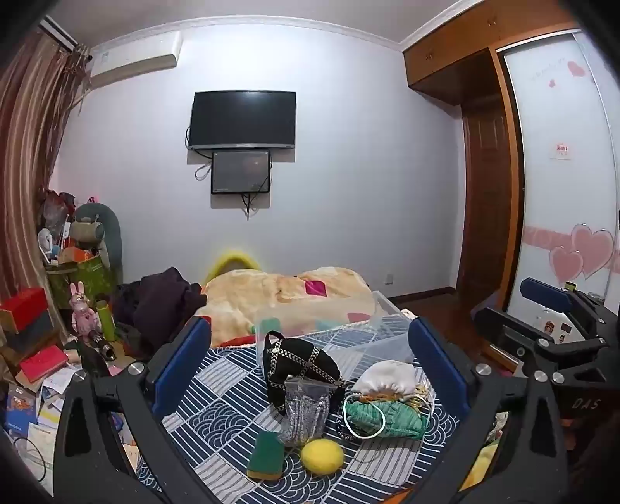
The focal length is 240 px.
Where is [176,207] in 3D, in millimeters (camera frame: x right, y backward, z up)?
(-924, -1438, 299)

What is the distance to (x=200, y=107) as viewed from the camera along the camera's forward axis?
1.276 metres

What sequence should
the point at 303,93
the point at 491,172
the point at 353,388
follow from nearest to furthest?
the point at 353,388 < the point at 303,93 < the point at 491,172

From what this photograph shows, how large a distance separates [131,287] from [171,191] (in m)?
0.878

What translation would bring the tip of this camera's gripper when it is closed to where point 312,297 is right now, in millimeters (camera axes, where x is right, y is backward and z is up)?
(10, -740, -137)

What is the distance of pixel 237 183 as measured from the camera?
1.457m

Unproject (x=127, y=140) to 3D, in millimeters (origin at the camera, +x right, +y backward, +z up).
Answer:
(-1335, -1213, 805)

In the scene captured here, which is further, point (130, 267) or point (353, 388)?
point (130, 267)

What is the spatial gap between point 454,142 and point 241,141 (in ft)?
6.724

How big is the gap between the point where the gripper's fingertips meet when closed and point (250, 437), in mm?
248

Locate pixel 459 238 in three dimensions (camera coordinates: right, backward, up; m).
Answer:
(1.545, -2.127, 0.133)

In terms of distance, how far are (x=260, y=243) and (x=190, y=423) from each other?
145.5 cm

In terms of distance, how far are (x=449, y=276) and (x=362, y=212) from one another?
131.0 cm

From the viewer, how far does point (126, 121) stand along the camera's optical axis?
1175 millimetres

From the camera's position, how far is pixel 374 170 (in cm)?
177.0

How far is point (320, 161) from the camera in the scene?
5.396 feet

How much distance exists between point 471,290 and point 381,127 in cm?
176.5

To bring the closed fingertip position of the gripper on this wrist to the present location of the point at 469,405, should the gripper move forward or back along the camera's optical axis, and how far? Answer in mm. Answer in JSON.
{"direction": "back", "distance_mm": 75}

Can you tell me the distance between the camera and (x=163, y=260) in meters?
1.477

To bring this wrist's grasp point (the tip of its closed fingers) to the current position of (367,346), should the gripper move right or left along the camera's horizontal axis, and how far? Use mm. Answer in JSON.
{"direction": "right", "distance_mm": 84}

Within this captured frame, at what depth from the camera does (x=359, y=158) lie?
1.717m

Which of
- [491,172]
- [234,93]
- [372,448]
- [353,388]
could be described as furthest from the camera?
[491,172]

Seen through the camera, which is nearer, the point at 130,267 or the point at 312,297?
the point at 312,297

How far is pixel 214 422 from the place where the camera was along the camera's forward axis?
0.828 ft

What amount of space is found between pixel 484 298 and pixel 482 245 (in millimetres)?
509

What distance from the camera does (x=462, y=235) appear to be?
82.73 inches
